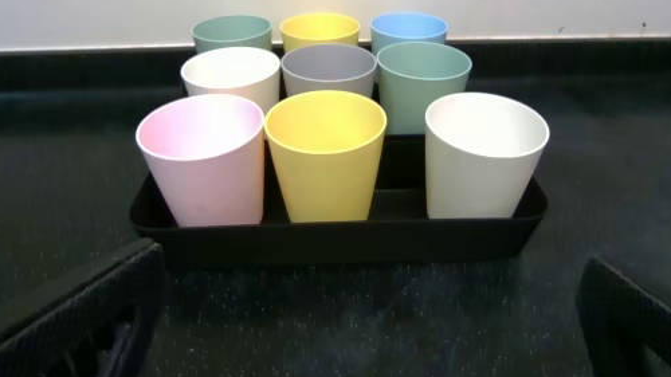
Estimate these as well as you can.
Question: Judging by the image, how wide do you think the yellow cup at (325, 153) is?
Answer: approx. 0.065 meters

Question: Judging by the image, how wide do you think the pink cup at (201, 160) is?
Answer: approx. 0.067 meters

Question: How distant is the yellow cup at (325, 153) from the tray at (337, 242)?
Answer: approx. 0.064 meters

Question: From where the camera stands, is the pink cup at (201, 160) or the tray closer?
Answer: the pink cup

